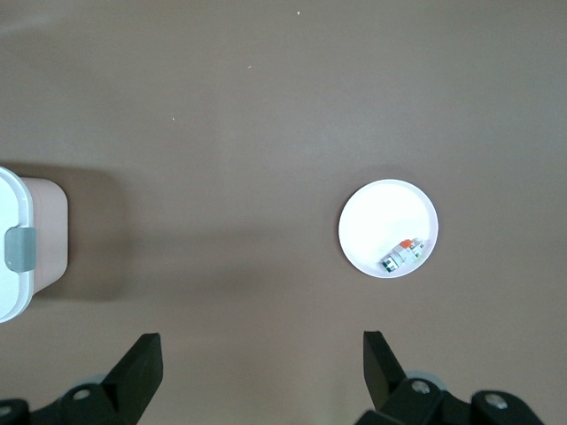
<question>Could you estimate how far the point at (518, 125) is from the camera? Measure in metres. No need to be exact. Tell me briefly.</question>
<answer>0.63m from the camera.</answer>
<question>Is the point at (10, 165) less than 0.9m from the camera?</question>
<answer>Yes.</answer>
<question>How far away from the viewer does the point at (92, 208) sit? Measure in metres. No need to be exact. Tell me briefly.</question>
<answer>The point at (92, 208) sits about 0.64m away.</answer>
